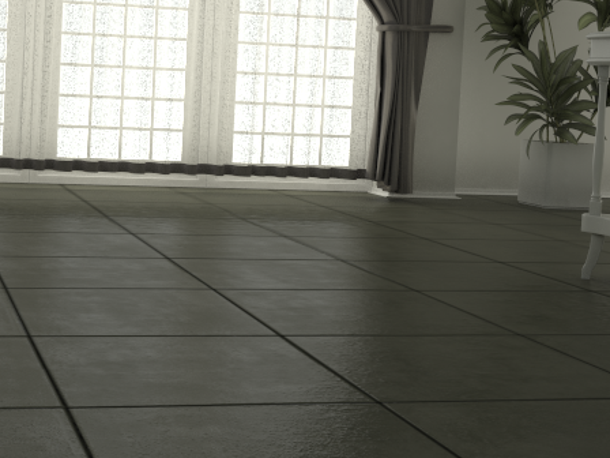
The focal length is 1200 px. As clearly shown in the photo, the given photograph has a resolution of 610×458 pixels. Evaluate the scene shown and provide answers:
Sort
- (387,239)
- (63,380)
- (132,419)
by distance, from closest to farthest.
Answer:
(132,419) < (63,380) < (387,239)

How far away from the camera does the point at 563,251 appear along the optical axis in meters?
4.79

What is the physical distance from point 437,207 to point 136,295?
331 cm

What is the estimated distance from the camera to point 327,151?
6591 mm

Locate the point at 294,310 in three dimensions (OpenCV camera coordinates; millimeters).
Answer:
(-28, 210, 3175)

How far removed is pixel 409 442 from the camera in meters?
2.05

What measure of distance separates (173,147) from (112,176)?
1.42ft

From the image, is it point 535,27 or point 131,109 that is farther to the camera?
point 535,27

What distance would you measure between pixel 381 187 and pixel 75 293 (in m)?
3.63

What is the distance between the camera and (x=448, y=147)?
6.95 meters

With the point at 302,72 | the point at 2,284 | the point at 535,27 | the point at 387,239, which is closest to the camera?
the point at 2,284

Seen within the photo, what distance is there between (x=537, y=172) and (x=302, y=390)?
181 inches

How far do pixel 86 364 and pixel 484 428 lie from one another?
0.79m

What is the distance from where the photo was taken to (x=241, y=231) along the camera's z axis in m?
4.83

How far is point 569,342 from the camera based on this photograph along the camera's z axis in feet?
9.79

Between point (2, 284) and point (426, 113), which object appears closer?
point (2, 284)

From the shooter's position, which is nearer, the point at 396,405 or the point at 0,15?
the point at 396,405

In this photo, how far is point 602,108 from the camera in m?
4.00

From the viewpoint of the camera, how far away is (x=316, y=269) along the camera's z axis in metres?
3.92

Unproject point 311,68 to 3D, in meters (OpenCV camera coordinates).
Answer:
(0.03, -0.87, 6.51)

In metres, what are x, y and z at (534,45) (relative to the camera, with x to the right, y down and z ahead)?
(1.38, -1.11, 7.38)

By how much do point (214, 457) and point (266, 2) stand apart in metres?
4.86

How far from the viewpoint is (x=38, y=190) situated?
6.08m
